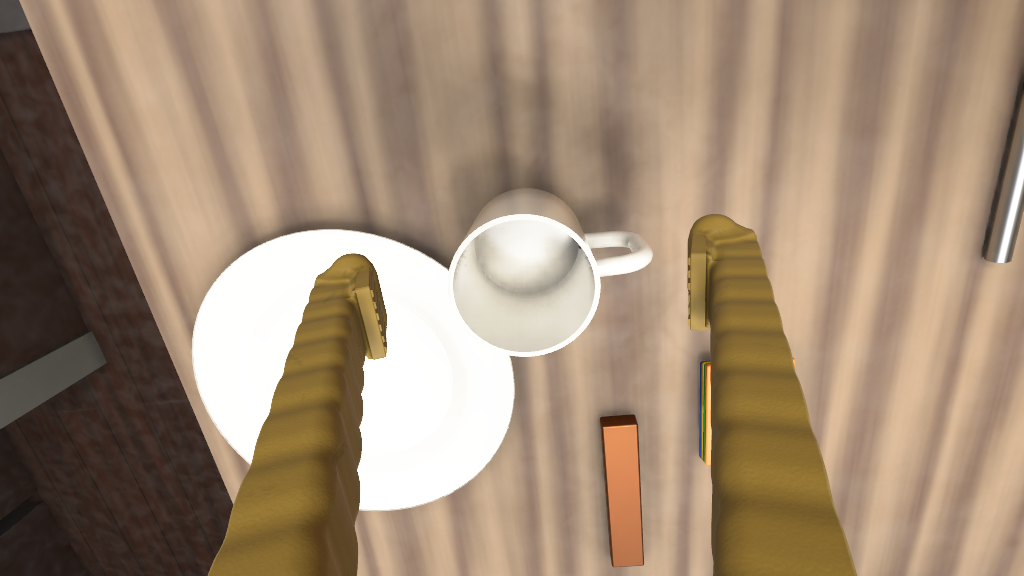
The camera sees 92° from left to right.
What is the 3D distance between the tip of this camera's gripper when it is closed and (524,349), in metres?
0.075

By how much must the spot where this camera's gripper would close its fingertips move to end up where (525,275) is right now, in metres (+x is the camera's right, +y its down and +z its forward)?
(0.001, -0.003, 0.136)

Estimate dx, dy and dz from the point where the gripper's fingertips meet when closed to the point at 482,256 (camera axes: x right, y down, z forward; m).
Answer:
(-0.031, -0.017, 0.132)

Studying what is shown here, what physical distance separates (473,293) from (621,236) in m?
0.105

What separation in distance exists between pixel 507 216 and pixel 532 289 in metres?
0.118

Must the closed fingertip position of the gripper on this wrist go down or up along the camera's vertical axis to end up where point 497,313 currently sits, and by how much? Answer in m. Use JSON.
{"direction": "down", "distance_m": 0.023}

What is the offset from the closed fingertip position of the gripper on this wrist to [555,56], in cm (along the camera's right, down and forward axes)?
(1.9, -14.4, 8.6)

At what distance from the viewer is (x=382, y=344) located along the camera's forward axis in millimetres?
205

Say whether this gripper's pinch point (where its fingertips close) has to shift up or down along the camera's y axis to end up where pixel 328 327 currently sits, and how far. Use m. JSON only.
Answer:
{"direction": "down", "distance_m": 0.020}

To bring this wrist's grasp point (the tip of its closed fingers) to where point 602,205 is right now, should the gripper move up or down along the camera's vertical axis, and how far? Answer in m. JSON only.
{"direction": "up", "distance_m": 0.053}

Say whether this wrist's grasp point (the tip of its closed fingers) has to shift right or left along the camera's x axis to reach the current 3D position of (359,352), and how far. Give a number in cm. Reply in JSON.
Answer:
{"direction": "left", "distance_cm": 6.7}

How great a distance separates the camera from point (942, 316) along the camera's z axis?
1.221 feet

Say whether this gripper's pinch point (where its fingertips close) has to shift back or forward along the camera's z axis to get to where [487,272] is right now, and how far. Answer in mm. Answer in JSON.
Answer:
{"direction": "forward", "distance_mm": 136}

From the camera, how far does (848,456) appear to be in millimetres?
422

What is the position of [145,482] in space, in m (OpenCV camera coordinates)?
(-1.137, 0.603, 1.531)

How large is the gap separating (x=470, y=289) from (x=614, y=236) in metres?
0.102

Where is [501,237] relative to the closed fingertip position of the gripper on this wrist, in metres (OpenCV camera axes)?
(-0.017, -0.031, 0.126)

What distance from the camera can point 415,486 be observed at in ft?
1.426

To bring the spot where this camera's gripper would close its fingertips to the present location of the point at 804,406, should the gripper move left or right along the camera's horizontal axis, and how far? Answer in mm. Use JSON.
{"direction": "right", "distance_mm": 49}

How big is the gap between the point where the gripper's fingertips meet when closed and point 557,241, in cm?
13.0
